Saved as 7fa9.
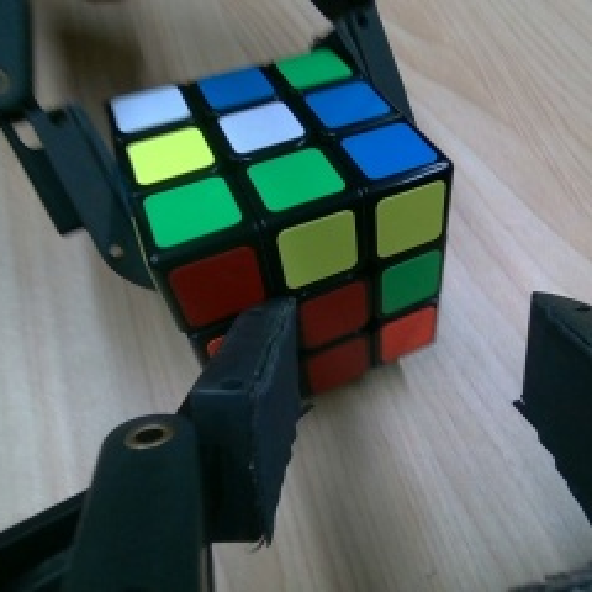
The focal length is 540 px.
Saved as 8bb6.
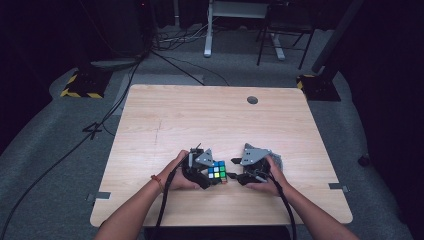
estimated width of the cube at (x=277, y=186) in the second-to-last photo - 0.048 m.
